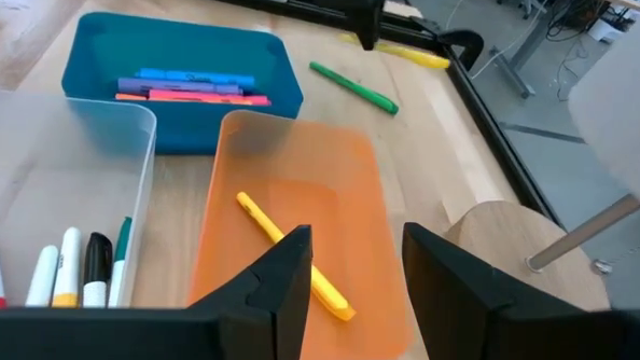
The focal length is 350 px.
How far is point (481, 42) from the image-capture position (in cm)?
62.9

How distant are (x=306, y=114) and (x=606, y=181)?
98.58 inches

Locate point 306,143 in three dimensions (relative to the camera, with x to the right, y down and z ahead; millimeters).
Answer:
(-12, -32, 308)

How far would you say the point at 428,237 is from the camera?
93 millimetres

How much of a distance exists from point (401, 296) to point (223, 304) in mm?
173

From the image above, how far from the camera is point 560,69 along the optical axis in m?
3.200

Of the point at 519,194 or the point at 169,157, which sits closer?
the point at 169,157

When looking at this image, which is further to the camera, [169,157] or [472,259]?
[169,157]

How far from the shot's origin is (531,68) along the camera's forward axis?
3.030 metres

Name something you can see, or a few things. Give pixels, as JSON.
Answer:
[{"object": "pen", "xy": [406, 55]}]

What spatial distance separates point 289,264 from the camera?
77 mm

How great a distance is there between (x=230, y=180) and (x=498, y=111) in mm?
2477

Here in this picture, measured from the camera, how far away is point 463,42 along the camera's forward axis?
62.1cm

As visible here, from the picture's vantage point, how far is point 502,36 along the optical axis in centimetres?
325.9

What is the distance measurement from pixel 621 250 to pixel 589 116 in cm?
211.8

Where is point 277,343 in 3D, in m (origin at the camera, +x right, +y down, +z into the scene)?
(-0.007, 0.028, 0.060)

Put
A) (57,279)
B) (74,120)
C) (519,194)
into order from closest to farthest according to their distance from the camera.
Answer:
1. (57,279)
2. (74,120)
3. (519,194)

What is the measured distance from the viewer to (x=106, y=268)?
229 mm
